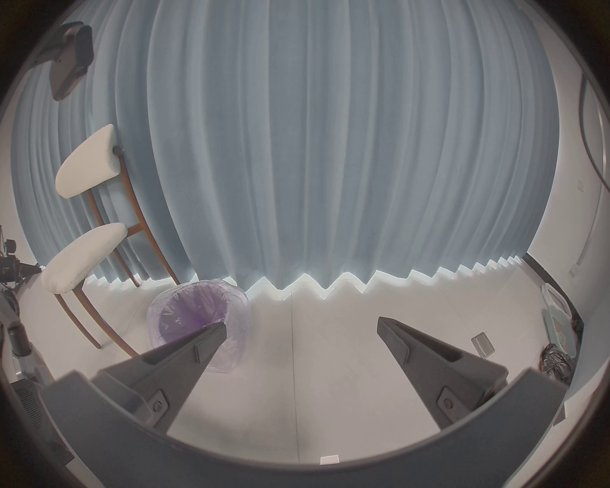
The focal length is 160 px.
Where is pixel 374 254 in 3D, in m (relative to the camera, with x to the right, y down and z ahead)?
(0.286, 0.036, 0.647)

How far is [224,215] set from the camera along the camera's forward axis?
49.9cm

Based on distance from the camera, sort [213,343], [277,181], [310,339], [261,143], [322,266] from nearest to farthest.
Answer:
[213,343], [261,143], [277,181], [310,339], [322,266]

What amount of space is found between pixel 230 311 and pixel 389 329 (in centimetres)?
40.1

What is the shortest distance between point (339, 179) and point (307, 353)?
57.3cm

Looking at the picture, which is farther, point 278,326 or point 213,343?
point 278,326

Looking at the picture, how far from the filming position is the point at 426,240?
64.2 cm

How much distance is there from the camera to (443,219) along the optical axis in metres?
0.58

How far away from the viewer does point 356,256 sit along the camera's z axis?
0.72 metres

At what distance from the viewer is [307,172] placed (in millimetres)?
531

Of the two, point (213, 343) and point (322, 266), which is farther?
point (322, 266)

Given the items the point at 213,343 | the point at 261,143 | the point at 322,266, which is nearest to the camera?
the point at 213,343

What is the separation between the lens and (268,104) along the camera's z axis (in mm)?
328

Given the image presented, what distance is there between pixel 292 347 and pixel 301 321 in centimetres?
11.1

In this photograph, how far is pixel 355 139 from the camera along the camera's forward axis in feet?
1.45

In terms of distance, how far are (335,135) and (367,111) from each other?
0.15m

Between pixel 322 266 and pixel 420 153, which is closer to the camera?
pixel 420 153

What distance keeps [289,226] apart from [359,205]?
10.65 inches

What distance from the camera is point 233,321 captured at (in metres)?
0.37

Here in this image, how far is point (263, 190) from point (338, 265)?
1.428 ft

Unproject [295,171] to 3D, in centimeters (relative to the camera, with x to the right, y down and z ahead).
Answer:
(-2.8, -23.5, 50.0)

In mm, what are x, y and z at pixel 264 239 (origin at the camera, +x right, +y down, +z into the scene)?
(-150, -22, 608)

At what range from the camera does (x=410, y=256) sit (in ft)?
2.25
